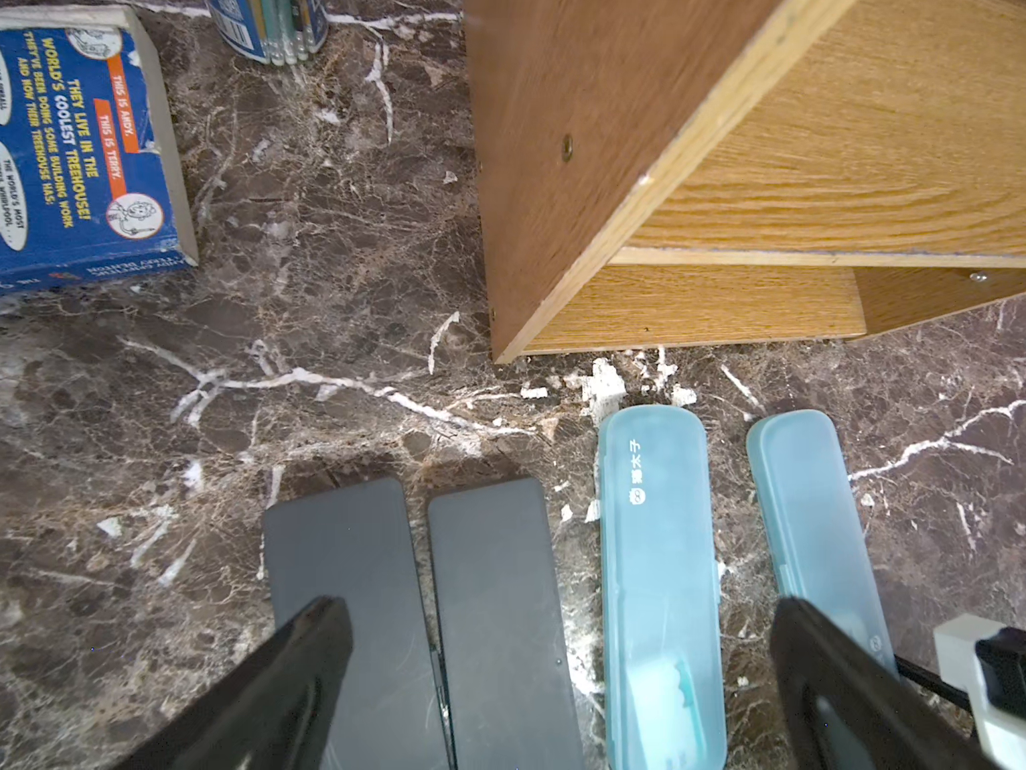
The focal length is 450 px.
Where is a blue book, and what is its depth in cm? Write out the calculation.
Position in the image: (57, 187)
Endpoints: (60, 7), (63, 283)
Size in pixels = √((63 − 60)² + (283 − 7)²) = 276 px
Actual size ≈ 13.1 cm
Depth = focal length × actual size / size in pixels = 450 × 13.1 / 276 = 21.4 cm
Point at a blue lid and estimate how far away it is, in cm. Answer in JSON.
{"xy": [664, 690], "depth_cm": 27.4}
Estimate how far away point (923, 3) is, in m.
0.211
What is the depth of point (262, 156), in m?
0.277
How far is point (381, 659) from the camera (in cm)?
22.7
